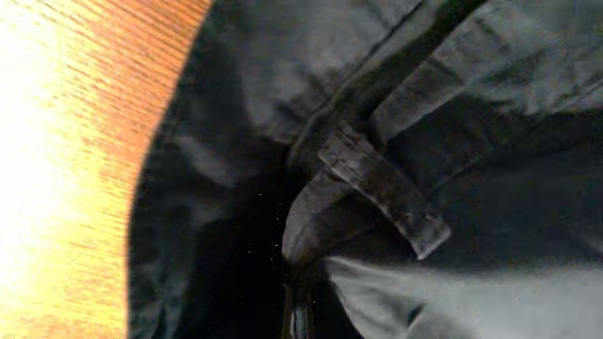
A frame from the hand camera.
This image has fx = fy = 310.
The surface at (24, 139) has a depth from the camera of 94 mm.
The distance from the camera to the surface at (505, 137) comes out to 113 mm.
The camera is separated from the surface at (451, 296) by 153 mm.
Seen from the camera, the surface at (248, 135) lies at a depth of 100 mm.
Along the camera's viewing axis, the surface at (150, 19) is 80 mm out.
